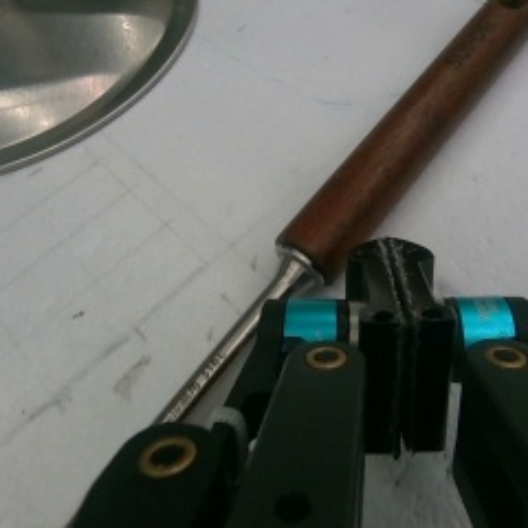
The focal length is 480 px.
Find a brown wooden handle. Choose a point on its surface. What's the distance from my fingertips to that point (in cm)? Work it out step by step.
Where the fingertips would meet: pixel (373, 291), depth ≈ 11.2 cm
Brown wooden handle: pixel (337, 218), depth ≈ 11.7 cm
Forward = object depth − fingertip depth = 11.7 − 11.2 = 0.5 cm
Right of the fingertips ≈ -0.8 cm
Down from the fingertips ≈ -1.7 cm
Straight-line distance = √(forward² + right² + down²) = √(0.5² + (-0.8)² + (-1.7)²) = 1.9 cm
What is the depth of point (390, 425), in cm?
7.6
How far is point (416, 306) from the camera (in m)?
0.08
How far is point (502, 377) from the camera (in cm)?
6.3
